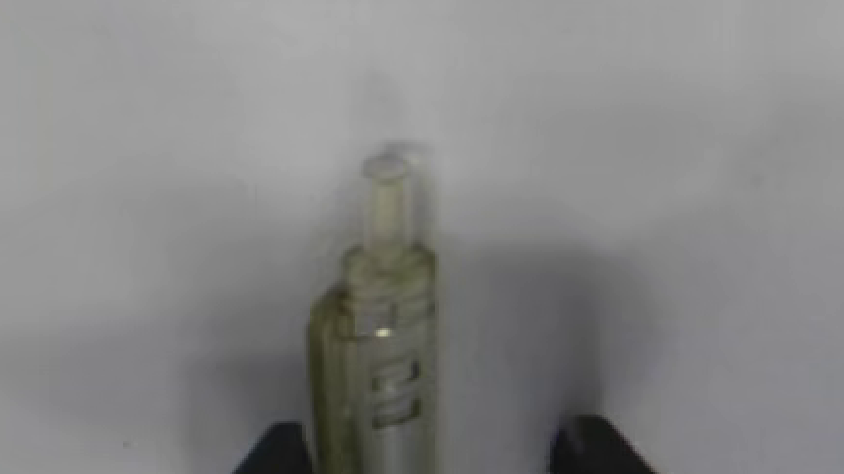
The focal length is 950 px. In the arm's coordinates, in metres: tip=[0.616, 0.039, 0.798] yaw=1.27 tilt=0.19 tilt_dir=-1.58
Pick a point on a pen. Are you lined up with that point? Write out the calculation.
Pen: pixel (384, 461)
Going straight down, the gripper lands at: (428, 448)
Offset right in the picture ≈ -0.004 m
Offset up in the picture ≈ 0.004 m
Picture right, in the arm's axes = (cos(yaw), sin(yaw)) = (cos(1.27), sin(1.27)) = (0.296, 0.955)
Picture up, in the arm's axes = (-sin(yaw), cos(yaw)) = (-0.955, 0.296)
Move = offset right * picture right + offset up * picture up = -0.004 * (0.296, 0.955) + 0.004 * (-0.955, 0.296) = (-0.005, -0.003) m
Target = tip + move = (0.616, 0.039) + (-0.005, -0.003) = (0.611, 0.036) m
Distance to move = sqrt((-0.005)^2 + (-0.003)^2) = 0.006 m
Lined up (within 0.02 m)? 0.006 < 0.02, so yes
